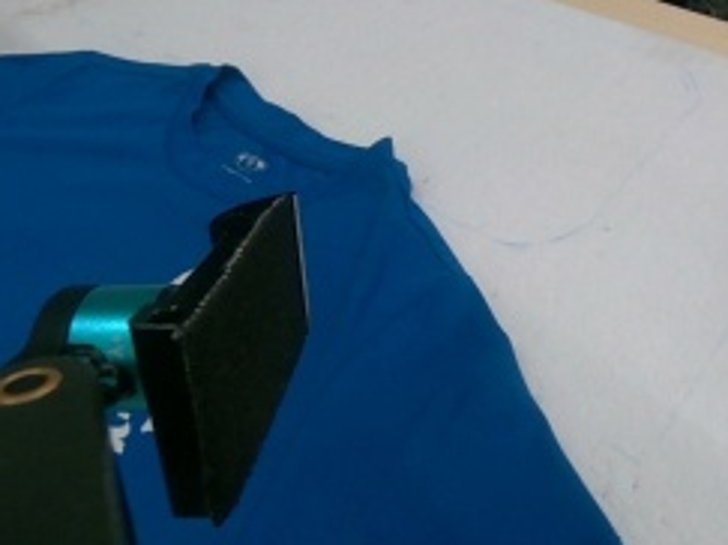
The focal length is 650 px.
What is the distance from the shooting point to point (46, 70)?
408mm

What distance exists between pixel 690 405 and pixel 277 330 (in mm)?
171

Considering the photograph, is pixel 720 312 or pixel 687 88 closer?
pixel 720 312

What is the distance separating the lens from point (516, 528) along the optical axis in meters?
0.191

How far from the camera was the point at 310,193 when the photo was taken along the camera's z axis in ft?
0.988

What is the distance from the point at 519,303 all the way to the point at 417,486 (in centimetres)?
8.3

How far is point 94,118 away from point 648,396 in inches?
12.21

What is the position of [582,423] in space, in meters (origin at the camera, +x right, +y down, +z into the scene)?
(0.073, 0.051, 0.212)

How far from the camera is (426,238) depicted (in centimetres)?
27.0

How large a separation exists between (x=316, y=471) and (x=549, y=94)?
235 mm

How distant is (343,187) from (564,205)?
10.0 cm

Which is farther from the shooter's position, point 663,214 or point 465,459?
point 663,214

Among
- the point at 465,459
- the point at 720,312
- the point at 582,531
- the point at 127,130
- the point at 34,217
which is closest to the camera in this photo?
the point at 582,531

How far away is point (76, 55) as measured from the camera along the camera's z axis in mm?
414

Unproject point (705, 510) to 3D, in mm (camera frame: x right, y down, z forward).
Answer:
(103, 72, 187)

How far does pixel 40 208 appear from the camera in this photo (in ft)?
1.057

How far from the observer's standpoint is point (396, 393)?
22.5cm

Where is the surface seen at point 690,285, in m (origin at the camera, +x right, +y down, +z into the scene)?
(0.129, 0.006, 0.242)

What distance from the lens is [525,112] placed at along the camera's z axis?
33.2 cm

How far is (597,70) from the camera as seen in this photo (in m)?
0.349

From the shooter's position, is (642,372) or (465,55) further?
(465,55)

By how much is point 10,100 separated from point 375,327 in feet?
0.892

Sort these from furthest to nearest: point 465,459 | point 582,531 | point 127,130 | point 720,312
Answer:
point 127,130 > point 720,312 > point 465,459 > point 582,531
